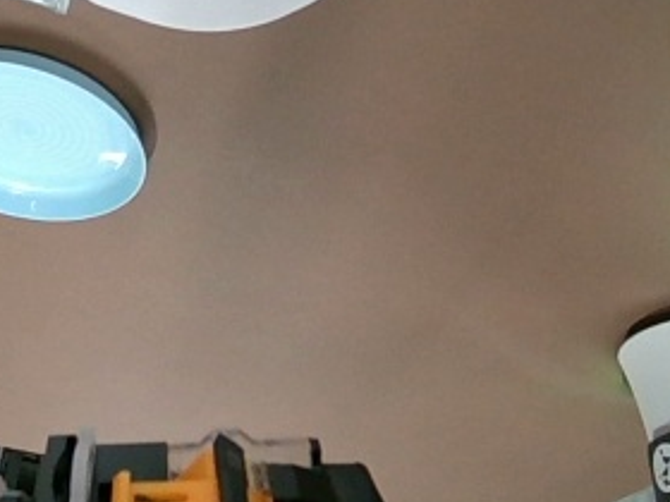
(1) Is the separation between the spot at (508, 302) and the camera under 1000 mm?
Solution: Yep
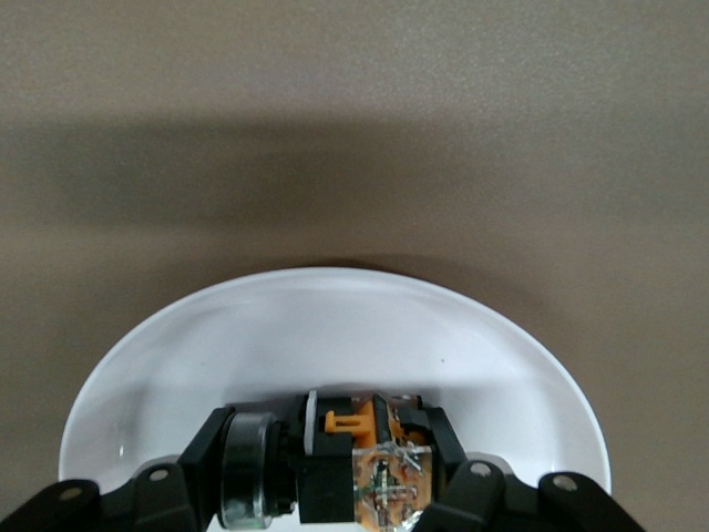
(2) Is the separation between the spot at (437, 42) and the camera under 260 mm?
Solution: Yep
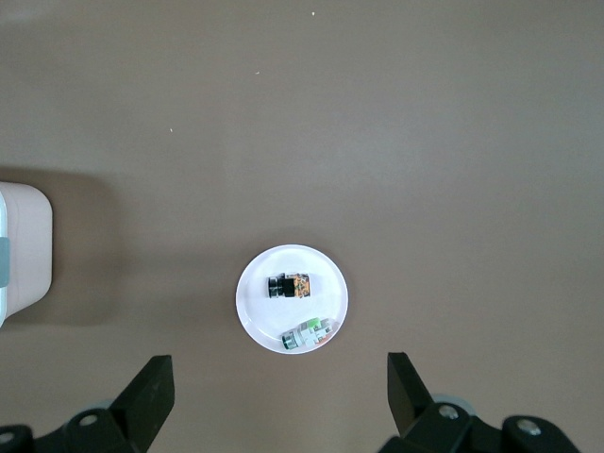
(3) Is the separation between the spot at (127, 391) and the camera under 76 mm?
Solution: Nope
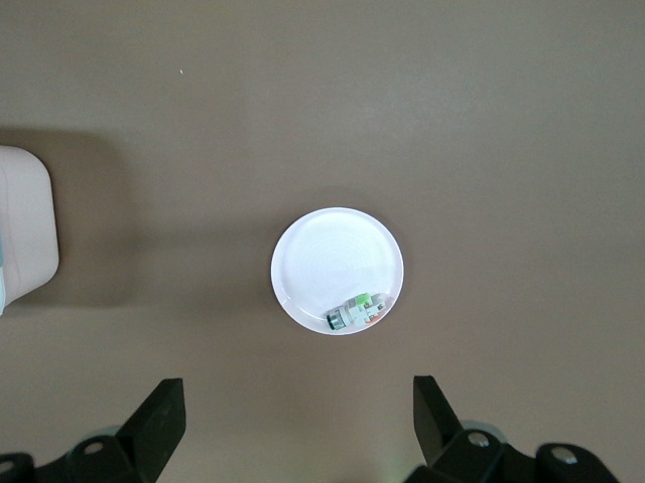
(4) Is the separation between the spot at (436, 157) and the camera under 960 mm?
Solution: Yep
